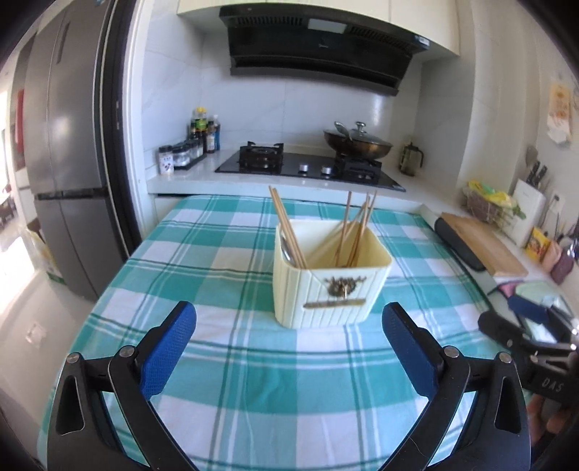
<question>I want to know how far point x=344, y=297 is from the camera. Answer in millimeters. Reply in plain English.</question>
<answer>In camera coordinates, point x=344, y=297 has a depth of 293 mm.</answer>
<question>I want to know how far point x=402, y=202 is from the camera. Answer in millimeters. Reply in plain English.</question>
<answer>In camera coordinates, point x=402, y=202 has a depth of 714 mm.</answer>
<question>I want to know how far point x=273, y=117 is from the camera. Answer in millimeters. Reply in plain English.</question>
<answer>In camera coordinates, point x=273, y=117 has a depth of 1070 mm.</answer>
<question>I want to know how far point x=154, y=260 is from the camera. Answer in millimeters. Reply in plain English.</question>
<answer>In camera coordinates, point x=154, y=260 has a depth of 423 mm.</answer>
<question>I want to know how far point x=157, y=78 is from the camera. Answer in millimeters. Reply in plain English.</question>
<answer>In camera coordinates, point x=157, y=78 has a depth of 561 mm.</answer>
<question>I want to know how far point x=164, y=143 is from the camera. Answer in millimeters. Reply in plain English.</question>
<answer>In camera coordinates, point x=164, y=143 has a depth of 747 mm.</answer>
